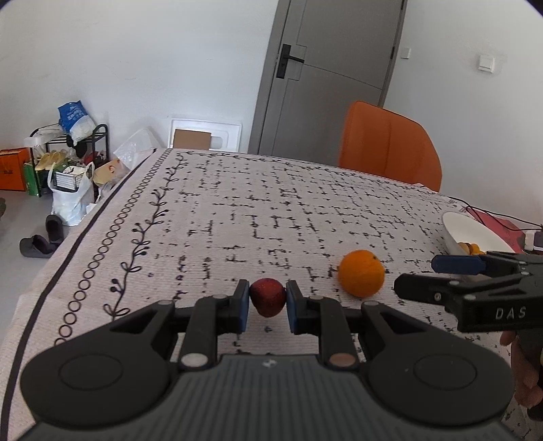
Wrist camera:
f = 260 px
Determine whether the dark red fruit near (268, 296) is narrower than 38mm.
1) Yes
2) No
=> 1
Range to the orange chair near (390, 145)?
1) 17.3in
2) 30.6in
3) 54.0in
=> 2
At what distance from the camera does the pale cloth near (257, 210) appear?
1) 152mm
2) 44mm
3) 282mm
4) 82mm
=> 3
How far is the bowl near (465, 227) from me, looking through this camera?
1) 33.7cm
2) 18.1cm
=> 1
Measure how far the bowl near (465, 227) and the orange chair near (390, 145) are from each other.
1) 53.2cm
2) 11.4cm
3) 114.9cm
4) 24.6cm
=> 1
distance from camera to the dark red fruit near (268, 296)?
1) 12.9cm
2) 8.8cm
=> 1
